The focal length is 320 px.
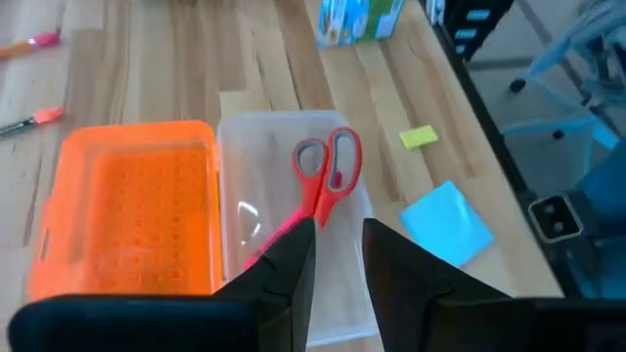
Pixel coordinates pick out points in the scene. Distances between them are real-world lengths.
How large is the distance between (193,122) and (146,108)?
0.251 feet

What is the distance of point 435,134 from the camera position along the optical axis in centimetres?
38.9

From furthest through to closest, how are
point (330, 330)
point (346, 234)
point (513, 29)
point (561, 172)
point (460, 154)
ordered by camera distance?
point (513, 29) > point (561, 172) > point (460, 154) > point (346, 234) > point (330, 330)

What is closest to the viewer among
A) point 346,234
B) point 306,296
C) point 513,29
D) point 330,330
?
point 306,296

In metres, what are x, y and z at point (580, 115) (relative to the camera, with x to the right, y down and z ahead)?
(1.220, -0.292, 1.441)

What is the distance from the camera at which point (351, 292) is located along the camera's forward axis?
0.297 m

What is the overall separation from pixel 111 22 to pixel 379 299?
478 millimetres

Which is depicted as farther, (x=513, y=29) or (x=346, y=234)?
(x=513, y=29)

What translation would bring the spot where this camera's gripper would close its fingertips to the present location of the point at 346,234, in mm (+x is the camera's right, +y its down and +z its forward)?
(22, 36, 209)

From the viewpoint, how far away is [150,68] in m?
0.377

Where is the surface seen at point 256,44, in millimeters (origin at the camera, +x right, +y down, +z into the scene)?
(-77, -177, 415)

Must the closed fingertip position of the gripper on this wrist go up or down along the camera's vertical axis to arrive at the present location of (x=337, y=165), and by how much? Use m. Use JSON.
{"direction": "up", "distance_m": 0.033}

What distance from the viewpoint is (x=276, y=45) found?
419 mm

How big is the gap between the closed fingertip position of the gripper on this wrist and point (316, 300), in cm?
20.3

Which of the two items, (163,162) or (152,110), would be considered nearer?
(163,162)

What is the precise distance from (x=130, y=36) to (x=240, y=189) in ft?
0.835

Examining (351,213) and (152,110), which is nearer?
(351,213)

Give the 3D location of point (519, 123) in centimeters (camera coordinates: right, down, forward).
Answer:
(99.9, -27.1, 153.3)

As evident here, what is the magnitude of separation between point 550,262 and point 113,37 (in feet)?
1.869

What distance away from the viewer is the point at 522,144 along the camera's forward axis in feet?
5.040

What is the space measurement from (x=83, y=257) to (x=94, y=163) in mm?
90

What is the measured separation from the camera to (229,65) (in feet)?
1.294

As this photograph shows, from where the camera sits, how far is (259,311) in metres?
0.037

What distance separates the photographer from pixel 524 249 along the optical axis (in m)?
0.339

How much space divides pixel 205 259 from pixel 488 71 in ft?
6.372

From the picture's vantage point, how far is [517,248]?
0.338 meters

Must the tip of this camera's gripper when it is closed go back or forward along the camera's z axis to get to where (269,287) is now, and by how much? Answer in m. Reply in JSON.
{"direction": "back", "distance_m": 0.049}
